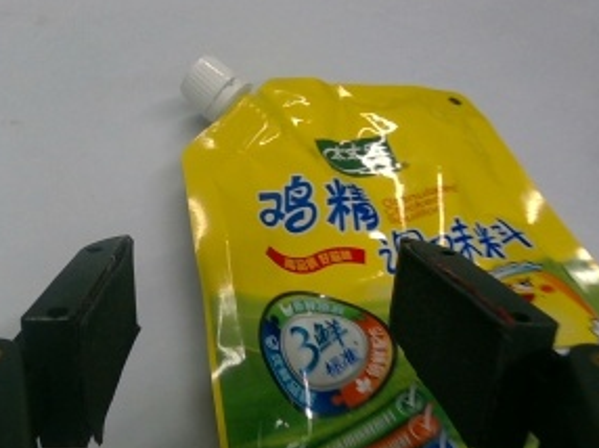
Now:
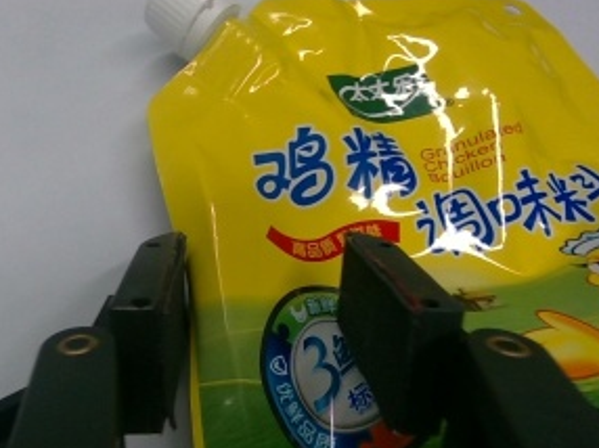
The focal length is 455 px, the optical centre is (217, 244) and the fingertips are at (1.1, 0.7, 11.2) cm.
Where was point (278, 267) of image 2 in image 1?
[273, 275]
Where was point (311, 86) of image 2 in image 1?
[302, 146]
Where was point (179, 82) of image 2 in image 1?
[205, 137]
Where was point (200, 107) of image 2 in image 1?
[220, 156]
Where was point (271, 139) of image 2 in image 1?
[271, 182]
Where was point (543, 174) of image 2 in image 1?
[471, 223]
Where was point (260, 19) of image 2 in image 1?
[267, 95]
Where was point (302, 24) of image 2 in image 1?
[298, 99]
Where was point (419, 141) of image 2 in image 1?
[382, 192]
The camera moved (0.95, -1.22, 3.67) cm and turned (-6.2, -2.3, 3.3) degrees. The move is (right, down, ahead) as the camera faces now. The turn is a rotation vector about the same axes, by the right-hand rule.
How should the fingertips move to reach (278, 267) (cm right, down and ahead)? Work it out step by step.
Match in image 1: (273, 275)
Lens distortion: small
With the camera's turn undone = (273, 275) rotated by (6.2, 2.3, -3.3) degrees = (292, 222)
Disparity in y = 222 - 267 = -45 px
Pixels from centre = 222 - 244 = -22 px
Depth = (focal length * move down - pixels from centre * move ahead) / disparity = (455 * (-1.22) - (-22) * 3.67) / (-45) = (-555.1 - (-80.74)) / (-45) = -474.36 / (-45) = 10.5 cm
Right of the camera = (x - centre x) * depth / focal length = (278 - 217) * 10.5 / 455 = 1.4 cm
Down from the camera = (y - centre y) * depth / focal length = (267 - 244) * 10.5 / 455 = 0.5 cm
From the fingertips = (right, down, depth) - fingertips = (1.4, 0.5, 10.5) - (1.1, 0.7, 11.2) = (0.3, -0.2, -0.7) cm
Would closing now pinch that exact spot? yes
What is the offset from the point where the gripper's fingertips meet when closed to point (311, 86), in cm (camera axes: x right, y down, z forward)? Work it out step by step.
Match in image 1: (302, 146)
Lens distortion: small
With the camera's turn undone = (302, 146) rotated by (6.2, 2.3, -3.3) degrees = (316, 86)
Disparity in x = 316 - 311 = 5 px, too small to triangulate
Depth by eye ≈ 12.9 cm
Right of the camera = (x - centre x) * depth / focal length = (311 - 217) * 12.9 / 455 = 2.7 cm
Down from the camera = (y - centre y) * depth / focal length = (86 - 244) * 12.9 / 455 = -4.5 cm
From the fingertips = (right, down, depth) - fingertips = (2.7, -4.5, 12.9) - (1.1, 0.7, 11.2) = (1.6, -5.2, 1.7) cm
Would closing now pinch that exact spot? no
